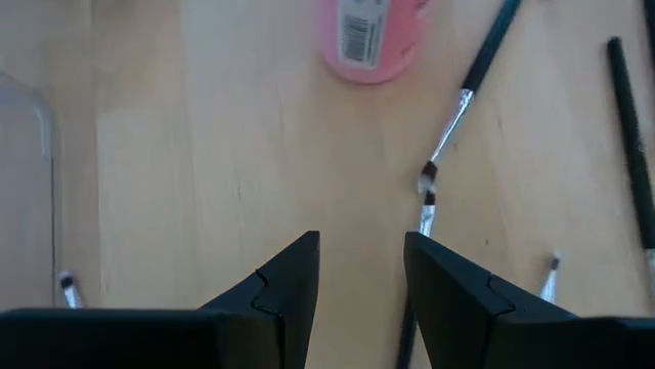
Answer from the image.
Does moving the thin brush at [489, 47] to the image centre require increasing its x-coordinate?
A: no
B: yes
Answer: A
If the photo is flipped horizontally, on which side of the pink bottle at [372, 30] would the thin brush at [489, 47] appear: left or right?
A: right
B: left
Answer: B
